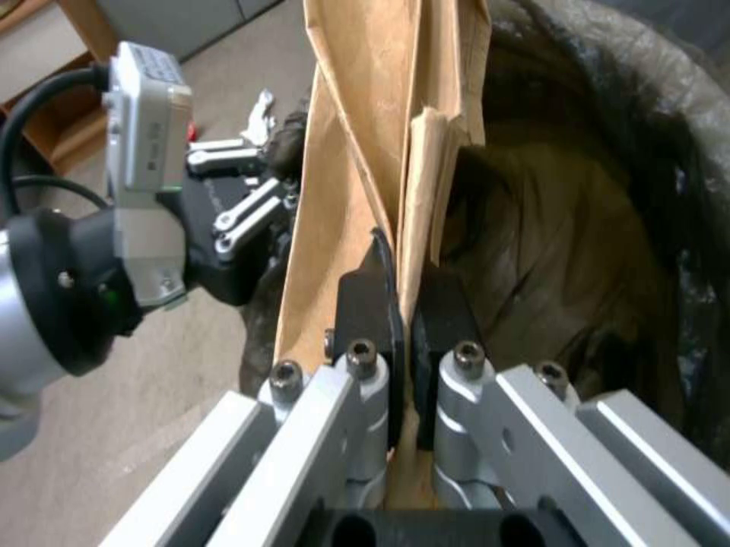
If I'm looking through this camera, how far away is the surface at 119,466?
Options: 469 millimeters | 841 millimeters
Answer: 841 millimeters
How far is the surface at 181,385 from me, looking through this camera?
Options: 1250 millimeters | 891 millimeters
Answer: 891 millimeters
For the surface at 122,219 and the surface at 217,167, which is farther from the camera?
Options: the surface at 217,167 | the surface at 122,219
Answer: the surface at 217,167
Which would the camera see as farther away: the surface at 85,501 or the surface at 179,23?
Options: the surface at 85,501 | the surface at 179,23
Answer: the surface at 179,23
